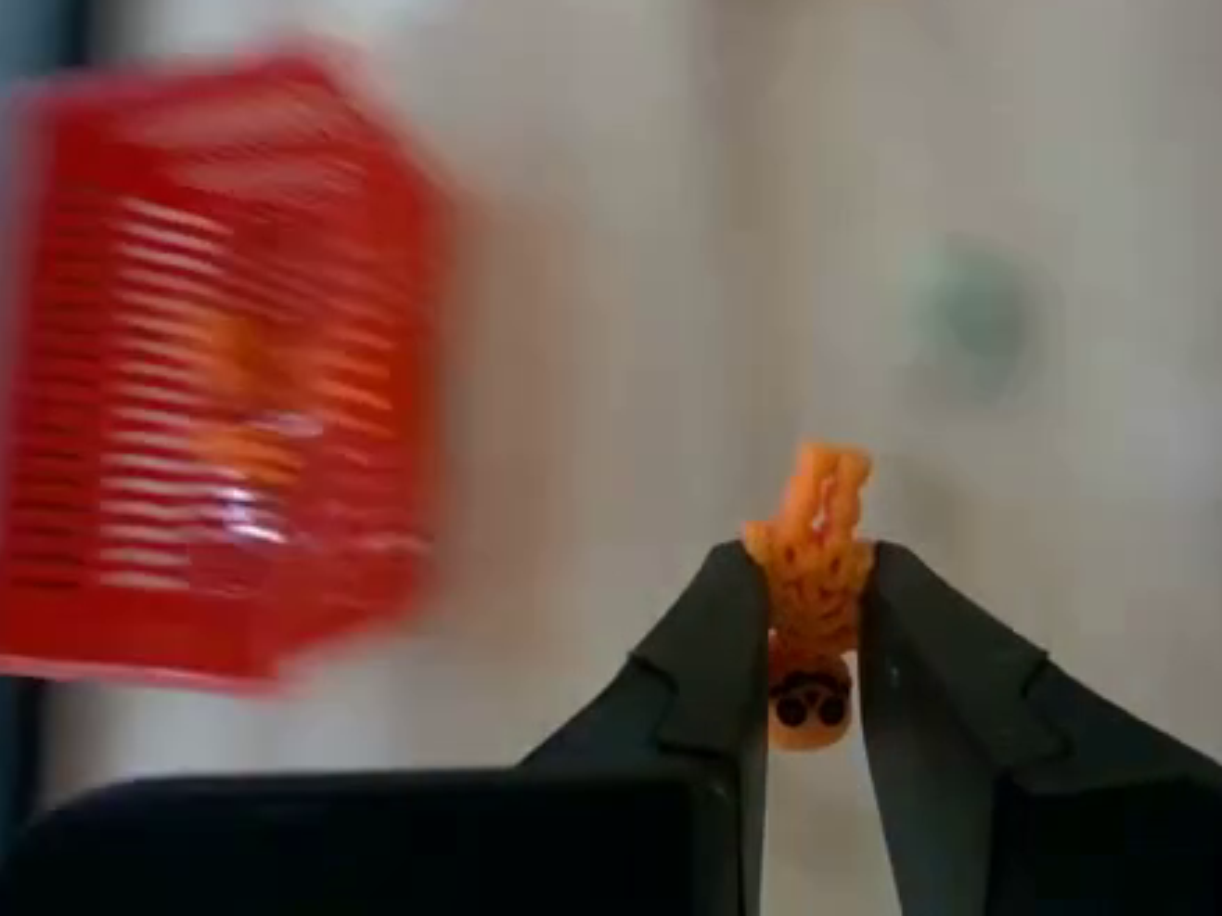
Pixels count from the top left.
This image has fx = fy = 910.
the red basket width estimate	11.1 cm
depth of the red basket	26.9 cm
